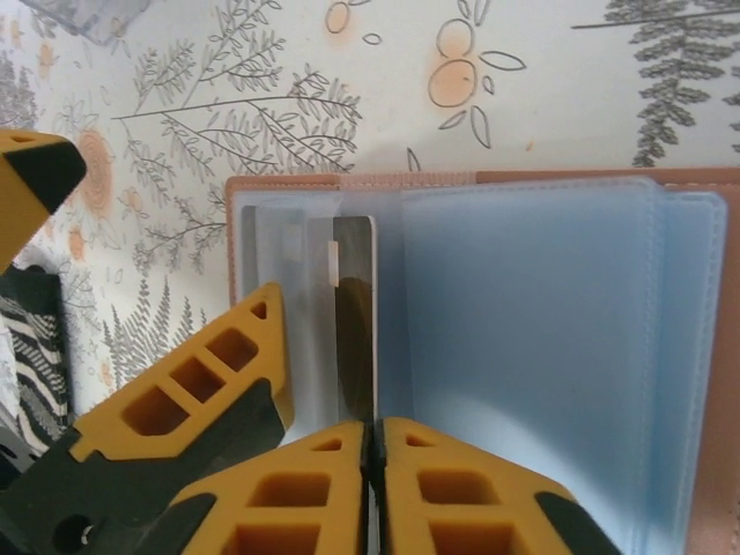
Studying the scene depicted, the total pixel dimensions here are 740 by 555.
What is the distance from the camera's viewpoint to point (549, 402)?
0.100m

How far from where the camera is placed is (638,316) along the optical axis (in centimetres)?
8.7

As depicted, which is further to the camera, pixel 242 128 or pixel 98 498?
pixel 242 128

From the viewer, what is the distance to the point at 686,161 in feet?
0.276

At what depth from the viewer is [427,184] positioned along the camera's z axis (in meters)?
0.119

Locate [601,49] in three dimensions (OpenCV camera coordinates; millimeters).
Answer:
(46, -45, 89)

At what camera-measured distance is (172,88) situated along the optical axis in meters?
0.184

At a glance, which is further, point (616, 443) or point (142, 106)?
point (142, 106)

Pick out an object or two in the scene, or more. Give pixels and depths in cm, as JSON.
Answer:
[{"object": "card holder", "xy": [532, 348], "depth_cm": 10.0}, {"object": "dark card", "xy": [355, 313], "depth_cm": 10.4}]

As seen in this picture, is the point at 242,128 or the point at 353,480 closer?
the point at 353,480

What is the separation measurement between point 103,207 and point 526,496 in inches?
9.95

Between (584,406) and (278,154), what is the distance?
0.116 m

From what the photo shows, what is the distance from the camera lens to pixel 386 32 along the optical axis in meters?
0.119

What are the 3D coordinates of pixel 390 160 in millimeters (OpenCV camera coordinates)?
(5, -32, 125)

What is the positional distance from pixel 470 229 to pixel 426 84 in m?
0.039

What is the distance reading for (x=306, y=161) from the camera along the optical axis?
0.473ft

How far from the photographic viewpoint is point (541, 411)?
10.1cm

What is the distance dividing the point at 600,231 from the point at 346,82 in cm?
8.1
